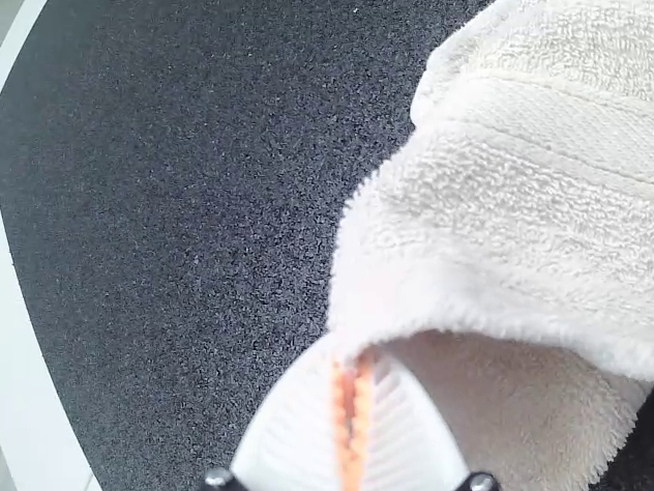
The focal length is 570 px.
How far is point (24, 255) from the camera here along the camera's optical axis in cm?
43.9

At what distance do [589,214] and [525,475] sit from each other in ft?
0.206

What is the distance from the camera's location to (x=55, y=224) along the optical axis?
0.402 meters

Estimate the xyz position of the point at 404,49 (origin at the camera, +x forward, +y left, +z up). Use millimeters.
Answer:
(228, -32, 84)

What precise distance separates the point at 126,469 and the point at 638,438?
0.910 ft

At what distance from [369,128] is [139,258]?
16.2 cm

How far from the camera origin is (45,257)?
405mm

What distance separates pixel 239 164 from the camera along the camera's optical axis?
0.275 metres

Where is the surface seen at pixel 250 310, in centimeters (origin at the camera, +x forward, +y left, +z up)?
(25.4, 3.4, -2.9)

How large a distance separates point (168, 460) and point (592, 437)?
0.749 ft

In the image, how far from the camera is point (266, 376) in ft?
0.794

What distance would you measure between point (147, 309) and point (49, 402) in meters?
0.174

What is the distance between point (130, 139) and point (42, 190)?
0.148 meters

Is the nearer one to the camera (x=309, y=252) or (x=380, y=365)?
(x=380, y=365)

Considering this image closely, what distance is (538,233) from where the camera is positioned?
11.2 cm

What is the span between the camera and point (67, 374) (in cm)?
35.6

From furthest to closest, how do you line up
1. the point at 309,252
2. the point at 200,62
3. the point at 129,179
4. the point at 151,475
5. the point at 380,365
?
the point at 129,179, the point at 200,62, the point at 151,475, the point at 309,252, the point at 380,365

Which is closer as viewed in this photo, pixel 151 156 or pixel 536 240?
pixel 536 240

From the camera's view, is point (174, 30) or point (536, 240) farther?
point (174, 30)

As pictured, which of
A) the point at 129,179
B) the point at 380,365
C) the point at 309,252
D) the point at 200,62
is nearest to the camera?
the point at 380,365

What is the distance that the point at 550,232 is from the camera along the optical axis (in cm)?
11.1

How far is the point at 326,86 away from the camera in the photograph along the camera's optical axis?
9.86 inches

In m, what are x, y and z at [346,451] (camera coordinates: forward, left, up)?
(0.087, -0.003, -0.033)
